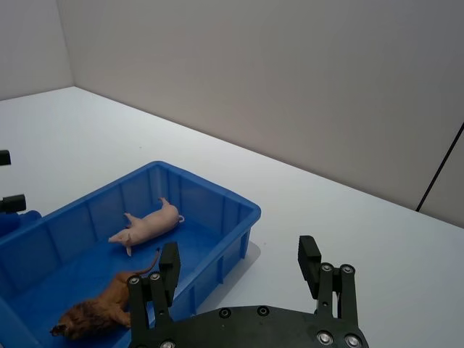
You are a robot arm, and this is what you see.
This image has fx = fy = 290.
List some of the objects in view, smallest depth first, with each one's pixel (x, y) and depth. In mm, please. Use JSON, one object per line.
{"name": "brown lion figurine", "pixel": [100, 315], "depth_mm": 251}
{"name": "blue plastic bin", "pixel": [64, 259], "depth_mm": 326}
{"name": "pink pig figurine", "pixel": [156, 223], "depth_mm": 366}

